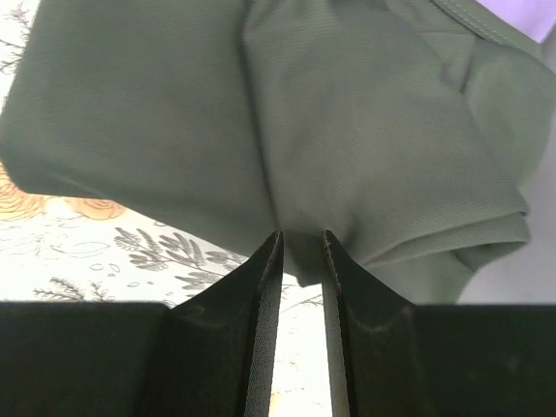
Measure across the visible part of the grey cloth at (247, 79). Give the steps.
Real span ≈ 24.4 cm
Edge pixels: (39, 9), (528, 174)
Span in pixels = √((528 − 39)² + (174 − 9)²) = 516 px
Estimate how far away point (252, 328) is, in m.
0.076
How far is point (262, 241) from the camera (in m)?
0.168
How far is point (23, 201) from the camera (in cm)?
18.3
